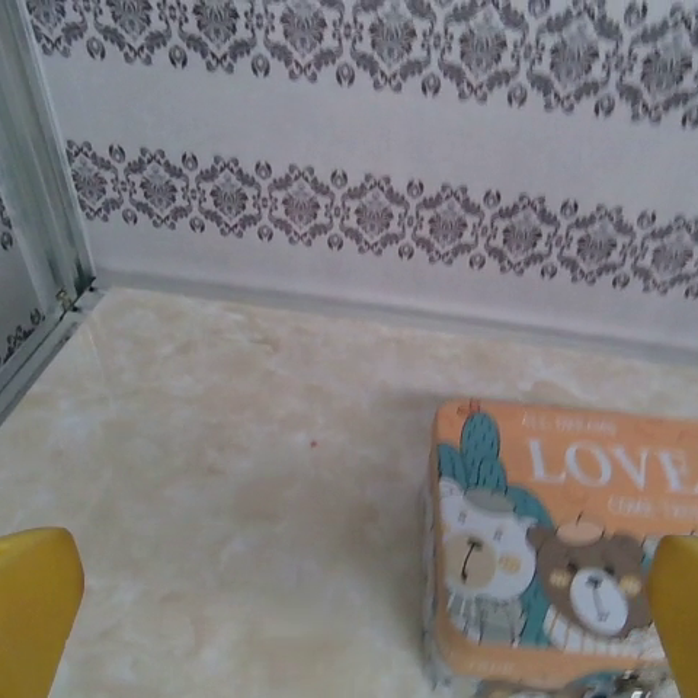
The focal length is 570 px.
How far is it from the fingertips to the colourful bear tin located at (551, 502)? Roughly is fine.
=> My estimate: 8 in.
